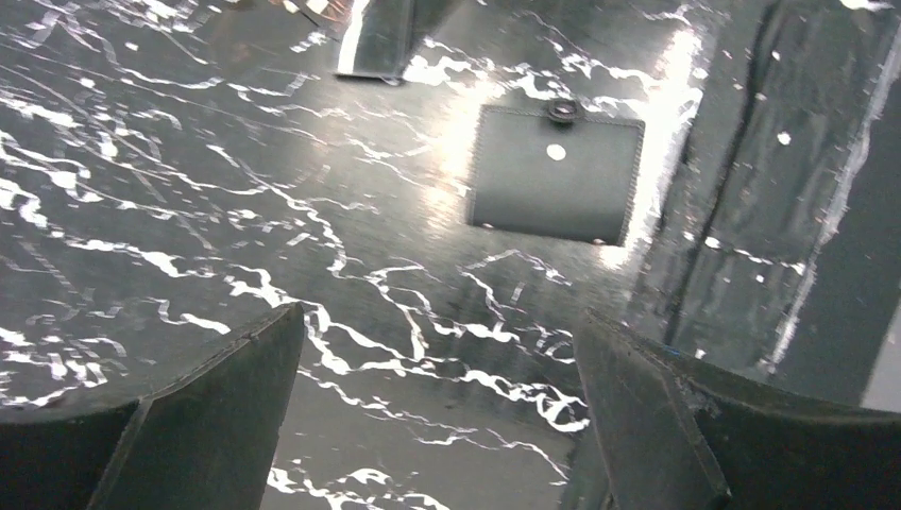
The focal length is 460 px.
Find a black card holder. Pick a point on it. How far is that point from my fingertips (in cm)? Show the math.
Where the fingertips would meet: at (434, 314), depth: about 14.9 cm
Black card holder: at (558, 156), depth: about 29.0 cm
Forward = object depth - fingertip depth = 29.0 - 14.9 = 14.1 cm
Right of the fingertips: about 7.6 cm
Down from the fingertips: about -8.2 cm
Total distance = sqrt(forward^2 + right^2 + down^2) = sqrt(14.1^2 + 7.6^2 + (-8.2)^2) = 18.0 cm
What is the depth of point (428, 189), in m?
0.326
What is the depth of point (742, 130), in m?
0.298
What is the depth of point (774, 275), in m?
0.296
